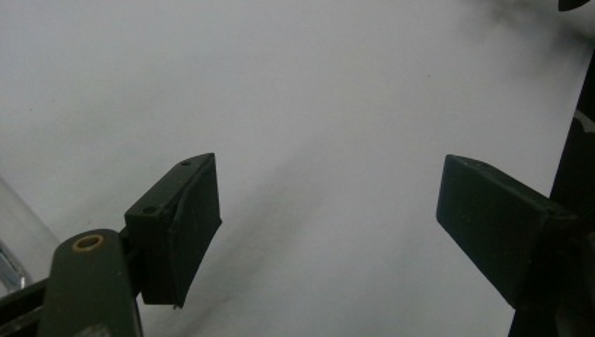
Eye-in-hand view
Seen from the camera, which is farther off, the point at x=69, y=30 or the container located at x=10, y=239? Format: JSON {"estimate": "point at x=69, y=30"}
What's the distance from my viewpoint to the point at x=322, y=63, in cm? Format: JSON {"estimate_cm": 20.5}
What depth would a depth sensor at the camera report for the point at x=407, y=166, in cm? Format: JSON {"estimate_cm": 18.6}
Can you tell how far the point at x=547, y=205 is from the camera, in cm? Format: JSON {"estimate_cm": 6.9}
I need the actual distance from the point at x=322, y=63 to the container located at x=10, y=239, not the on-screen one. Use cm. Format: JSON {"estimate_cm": 18.4}
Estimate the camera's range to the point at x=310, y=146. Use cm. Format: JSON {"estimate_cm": 17.4}
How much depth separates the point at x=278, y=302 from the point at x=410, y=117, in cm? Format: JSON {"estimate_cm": 6.8}
